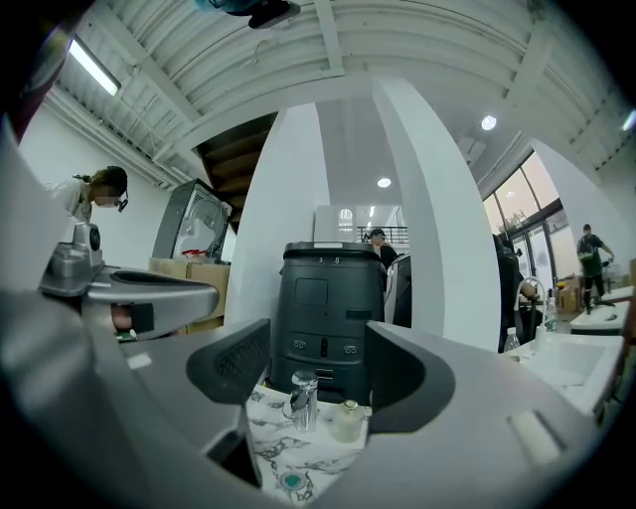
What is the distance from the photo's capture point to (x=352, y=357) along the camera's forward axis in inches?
22.40

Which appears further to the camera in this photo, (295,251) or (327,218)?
(327,218)

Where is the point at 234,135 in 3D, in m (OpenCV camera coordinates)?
(-1.016, -1.388, 1.413)

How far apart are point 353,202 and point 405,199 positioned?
19.653 feet

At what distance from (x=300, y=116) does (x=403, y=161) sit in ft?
4.874

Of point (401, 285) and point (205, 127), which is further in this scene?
point (205, 127)

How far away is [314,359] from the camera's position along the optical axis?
1.924ft

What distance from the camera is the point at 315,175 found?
6.637 ft

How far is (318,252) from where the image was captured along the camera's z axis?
707 mm

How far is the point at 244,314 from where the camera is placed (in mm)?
676

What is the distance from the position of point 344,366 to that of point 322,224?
1.550 meters

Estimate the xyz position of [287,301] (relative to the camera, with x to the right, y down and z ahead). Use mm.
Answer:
(-149, 244, 700)

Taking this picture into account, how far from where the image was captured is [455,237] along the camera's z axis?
328 mm

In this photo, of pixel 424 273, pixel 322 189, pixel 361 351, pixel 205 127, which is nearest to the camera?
pixel 424 273

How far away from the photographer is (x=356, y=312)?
62.5 centimetres

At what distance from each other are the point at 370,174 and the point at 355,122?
1892mm

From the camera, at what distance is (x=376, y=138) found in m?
3.662
